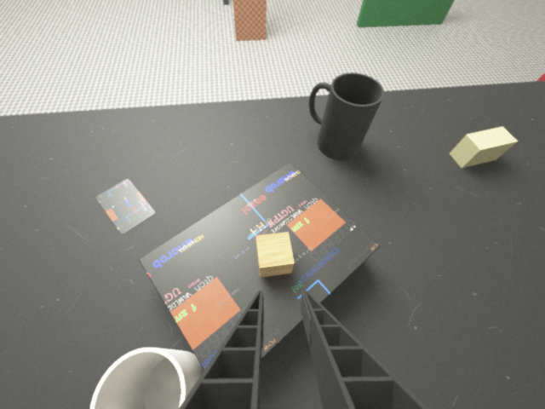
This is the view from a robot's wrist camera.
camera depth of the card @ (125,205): 399mm.
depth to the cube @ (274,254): 272mm.
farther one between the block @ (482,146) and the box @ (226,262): The block.
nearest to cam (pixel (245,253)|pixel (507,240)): Pixel (245,253).
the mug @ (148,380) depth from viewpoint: 286mm.
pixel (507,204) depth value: 423mm.
